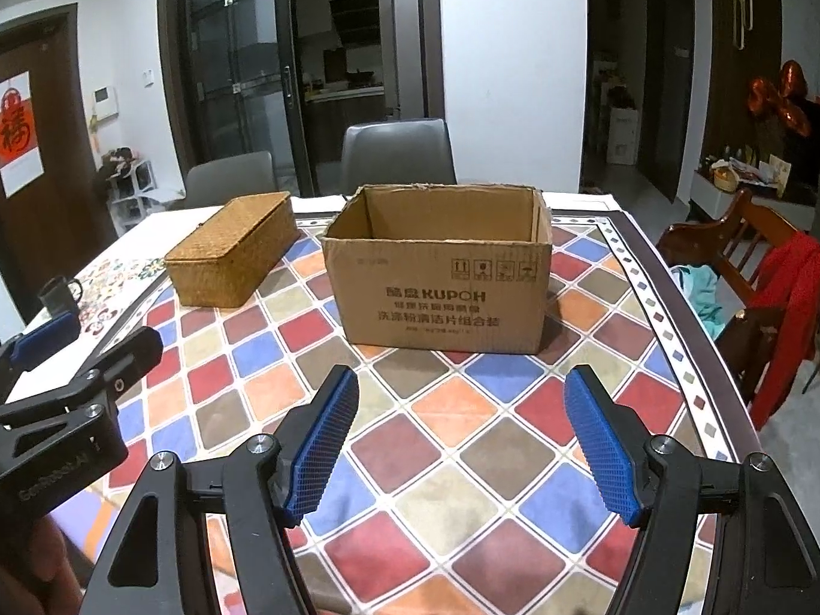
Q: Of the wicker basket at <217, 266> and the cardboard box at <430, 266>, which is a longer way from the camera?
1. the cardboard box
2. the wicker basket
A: 2.
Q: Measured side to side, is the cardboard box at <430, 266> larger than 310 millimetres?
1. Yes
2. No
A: 2.
